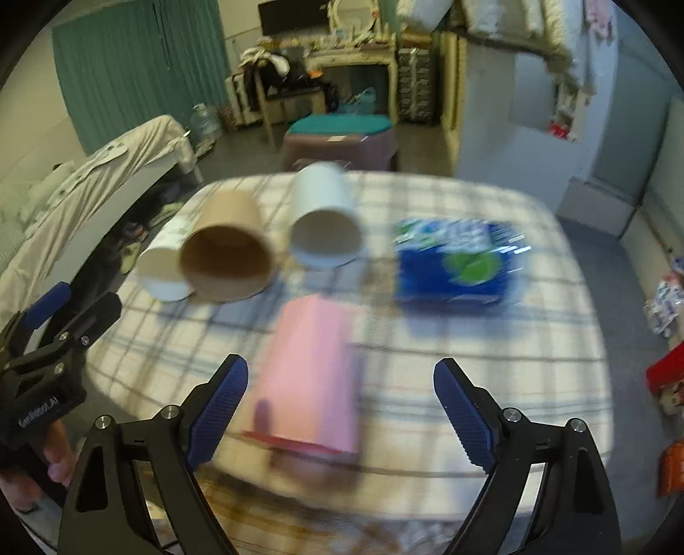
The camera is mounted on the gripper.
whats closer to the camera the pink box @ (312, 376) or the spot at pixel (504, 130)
The pink box @ (312, 376).
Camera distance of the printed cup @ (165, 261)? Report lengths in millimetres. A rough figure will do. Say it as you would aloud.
Two hundred twenty millimetres.
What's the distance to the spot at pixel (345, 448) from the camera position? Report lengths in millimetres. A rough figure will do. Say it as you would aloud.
One hundred twenty-four millimetres.
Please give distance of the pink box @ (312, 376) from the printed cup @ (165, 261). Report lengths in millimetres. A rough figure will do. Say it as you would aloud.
One hundred ninety-seven millimetres.
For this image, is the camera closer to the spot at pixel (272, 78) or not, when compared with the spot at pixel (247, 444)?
No.
